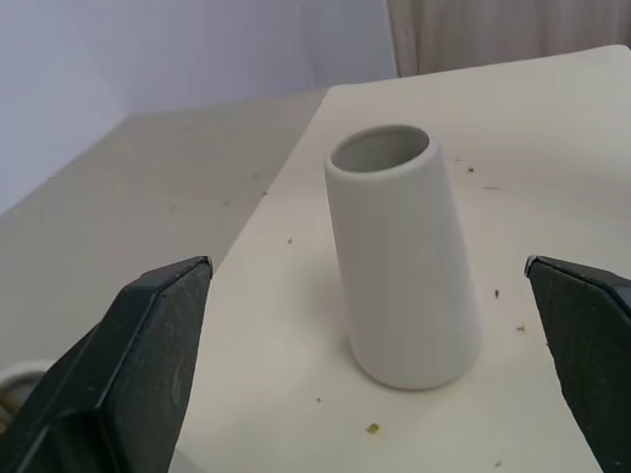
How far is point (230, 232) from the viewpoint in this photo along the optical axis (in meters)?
0.472

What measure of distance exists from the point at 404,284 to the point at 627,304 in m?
0.163

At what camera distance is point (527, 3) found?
3.973 ft

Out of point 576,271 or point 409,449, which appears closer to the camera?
point 576,271

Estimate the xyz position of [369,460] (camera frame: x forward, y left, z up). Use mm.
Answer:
(251, -28, -119)

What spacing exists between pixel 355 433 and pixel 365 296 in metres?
0.082

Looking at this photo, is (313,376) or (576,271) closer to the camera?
(576,271)

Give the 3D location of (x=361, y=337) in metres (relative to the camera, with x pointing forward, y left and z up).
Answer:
(0.268, -0.026, -0.057)

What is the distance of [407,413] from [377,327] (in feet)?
0.186

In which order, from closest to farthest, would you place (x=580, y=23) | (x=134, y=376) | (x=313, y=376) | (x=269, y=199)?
(x=134, y=376), (x=313, y=376), (x=269, y=199), (x=580, y=23)

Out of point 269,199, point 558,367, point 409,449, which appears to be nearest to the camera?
point 558,367

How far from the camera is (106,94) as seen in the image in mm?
835

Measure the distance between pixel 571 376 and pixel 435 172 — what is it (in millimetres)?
144

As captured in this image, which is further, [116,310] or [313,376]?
[313,376]

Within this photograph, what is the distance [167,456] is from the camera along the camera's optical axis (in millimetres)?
75

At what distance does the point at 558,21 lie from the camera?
120.5 cm

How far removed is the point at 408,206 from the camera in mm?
215

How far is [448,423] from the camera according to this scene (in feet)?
0.840

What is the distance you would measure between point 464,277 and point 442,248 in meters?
0.033

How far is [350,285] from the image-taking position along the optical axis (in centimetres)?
24.9

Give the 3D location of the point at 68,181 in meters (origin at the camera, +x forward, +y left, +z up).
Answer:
(0.714, 0.366, 0.082)

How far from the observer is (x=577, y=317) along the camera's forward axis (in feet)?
0.274
